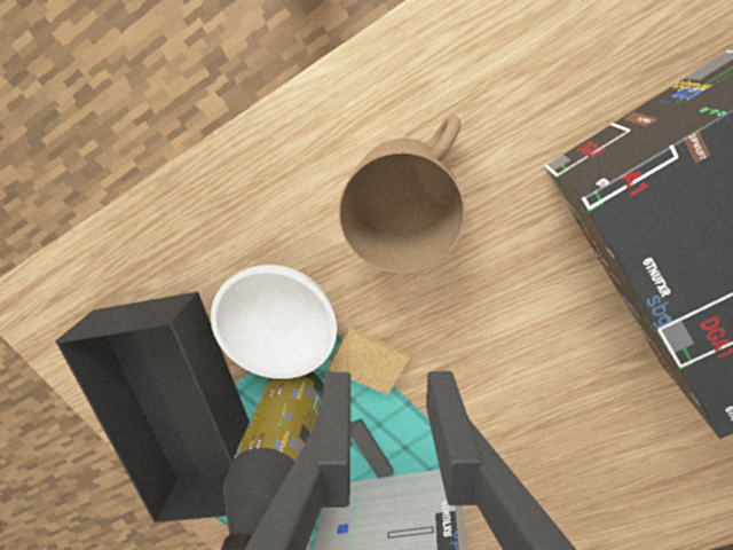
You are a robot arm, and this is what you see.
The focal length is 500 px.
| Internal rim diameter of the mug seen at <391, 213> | 92 mm |
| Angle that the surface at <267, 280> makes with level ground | 34 deg |
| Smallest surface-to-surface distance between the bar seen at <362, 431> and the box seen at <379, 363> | 48 mm |
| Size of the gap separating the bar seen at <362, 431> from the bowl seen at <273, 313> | 101 mm |
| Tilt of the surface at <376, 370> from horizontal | 0 deg |
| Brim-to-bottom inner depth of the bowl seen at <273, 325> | 34 mm |
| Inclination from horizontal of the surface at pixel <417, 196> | 0 deg |
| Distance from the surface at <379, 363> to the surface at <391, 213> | 158 mm |
